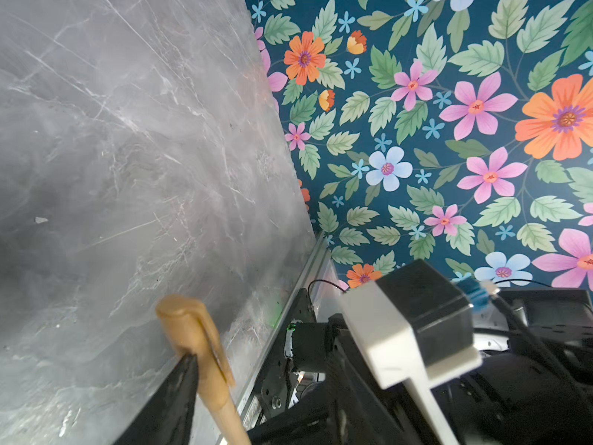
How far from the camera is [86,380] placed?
5.52 inches

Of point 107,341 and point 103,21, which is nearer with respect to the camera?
point 107,341

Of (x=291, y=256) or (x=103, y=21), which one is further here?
(x=291, y=256)

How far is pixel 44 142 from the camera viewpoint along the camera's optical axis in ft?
0.460

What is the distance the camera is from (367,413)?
0.063 meters

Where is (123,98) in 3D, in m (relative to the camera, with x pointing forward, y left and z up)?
(0.197, 0.149, 0.100)

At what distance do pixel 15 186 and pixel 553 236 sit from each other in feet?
2.441

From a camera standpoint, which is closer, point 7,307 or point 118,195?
point 7,307

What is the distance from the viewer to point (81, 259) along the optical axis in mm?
149

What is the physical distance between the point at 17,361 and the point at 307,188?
1.842 feet

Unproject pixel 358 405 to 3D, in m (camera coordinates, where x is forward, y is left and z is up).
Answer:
(0.066, -0.015, -0.044)

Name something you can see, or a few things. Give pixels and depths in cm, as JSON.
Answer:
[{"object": "cap", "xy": [188, 331], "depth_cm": 8.7}]

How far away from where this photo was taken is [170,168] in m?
0.232

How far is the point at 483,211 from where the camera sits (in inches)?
21.30

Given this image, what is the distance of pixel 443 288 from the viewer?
0.108 metres

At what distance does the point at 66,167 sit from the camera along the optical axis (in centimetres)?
15.0

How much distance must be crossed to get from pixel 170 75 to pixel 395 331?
0.974ft

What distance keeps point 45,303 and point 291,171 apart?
439 mm
